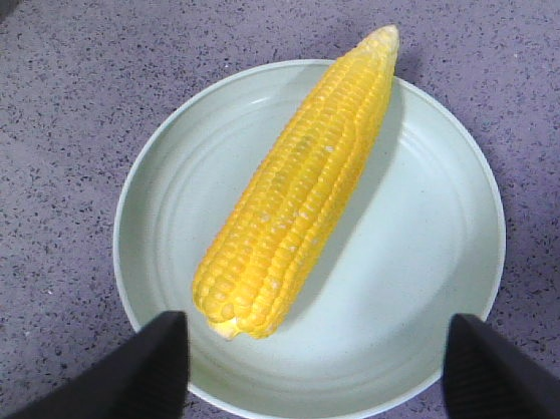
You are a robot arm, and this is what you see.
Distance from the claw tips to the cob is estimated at 10.0 centimetres.
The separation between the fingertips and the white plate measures 15.3 centimetres.
